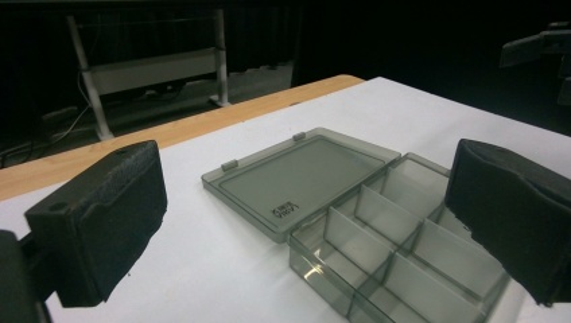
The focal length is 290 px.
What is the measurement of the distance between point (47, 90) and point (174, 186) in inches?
67.70

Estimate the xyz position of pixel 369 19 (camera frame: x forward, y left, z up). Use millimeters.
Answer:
(1192, -344, 584)

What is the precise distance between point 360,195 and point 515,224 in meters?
0.218

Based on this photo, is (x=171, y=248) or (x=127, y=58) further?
(x=127, y=58)

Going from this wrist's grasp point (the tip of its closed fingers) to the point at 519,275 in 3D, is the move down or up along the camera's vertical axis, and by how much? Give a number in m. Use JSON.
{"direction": "down", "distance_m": 0.025}

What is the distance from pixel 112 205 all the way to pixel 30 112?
1.756m

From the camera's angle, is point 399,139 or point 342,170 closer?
point 342,170

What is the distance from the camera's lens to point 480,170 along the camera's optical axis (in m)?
0.079

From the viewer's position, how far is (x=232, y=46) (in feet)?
7.603

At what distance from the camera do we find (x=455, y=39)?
930mm

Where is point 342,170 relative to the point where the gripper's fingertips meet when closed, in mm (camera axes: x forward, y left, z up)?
(259, -62, -9)

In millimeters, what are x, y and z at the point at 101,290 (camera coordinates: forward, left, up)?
(62, 39, -27)

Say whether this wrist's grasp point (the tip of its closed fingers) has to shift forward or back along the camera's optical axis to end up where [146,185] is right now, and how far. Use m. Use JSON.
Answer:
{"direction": "back", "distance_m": 0.032}

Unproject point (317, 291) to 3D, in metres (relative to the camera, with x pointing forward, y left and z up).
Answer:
(0.229, -0.025, -0.102)

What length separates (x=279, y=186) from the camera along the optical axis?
1.097 ft

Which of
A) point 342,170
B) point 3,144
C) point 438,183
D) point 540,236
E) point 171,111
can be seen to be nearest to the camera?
point 540,236

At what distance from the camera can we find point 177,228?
278mm

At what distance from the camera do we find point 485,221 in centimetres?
7.8

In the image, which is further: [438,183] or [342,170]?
[342,170]

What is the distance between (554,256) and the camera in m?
0.061

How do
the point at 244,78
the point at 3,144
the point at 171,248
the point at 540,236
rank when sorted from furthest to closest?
1. the point at 244,78
2. the point at 3,144
3. the point at 171,248
4. the point at 540,236

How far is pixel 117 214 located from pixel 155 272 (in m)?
0.198

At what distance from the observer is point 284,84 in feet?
8.162

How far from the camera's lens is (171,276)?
235 mm

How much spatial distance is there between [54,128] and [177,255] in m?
1.820

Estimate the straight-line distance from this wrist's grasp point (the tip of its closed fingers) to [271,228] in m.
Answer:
0.158

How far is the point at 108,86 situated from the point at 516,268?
181.8cm
